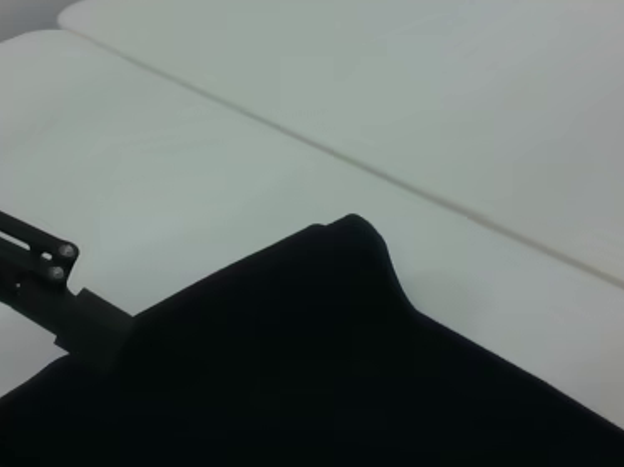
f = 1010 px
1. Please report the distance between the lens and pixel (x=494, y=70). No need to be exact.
60 centimeters or so.
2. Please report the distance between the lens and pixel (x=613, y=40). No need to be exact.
61 centimeters or so.
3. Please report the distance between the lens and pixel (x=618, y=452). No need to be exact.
36 centimeters or so.
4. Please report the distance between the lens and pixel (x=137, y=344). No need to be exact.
42 centimeters or so.
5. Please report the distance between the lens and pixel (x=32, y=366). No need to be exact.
43 centimeters or so.
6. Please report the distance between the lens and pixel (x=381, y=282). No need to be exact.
44 centimeters or so.
